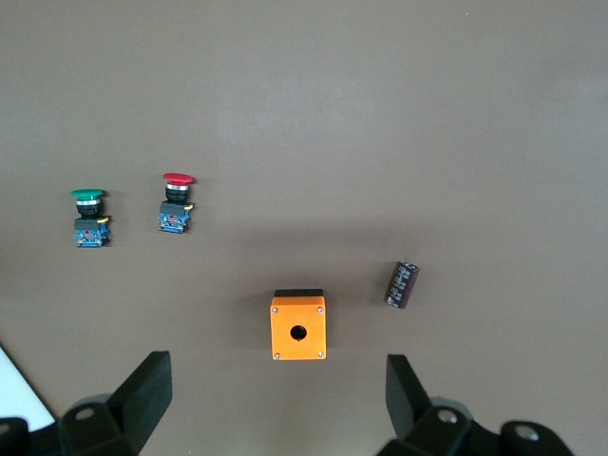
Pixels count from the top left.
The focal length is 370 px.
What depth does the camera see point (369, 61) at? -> Approximately 48 cm.
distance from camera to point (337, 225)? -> It's roughly 52 cm from the lens.
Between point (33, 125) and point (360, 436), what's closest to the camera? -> It looks like point (33, 125) is nearer.
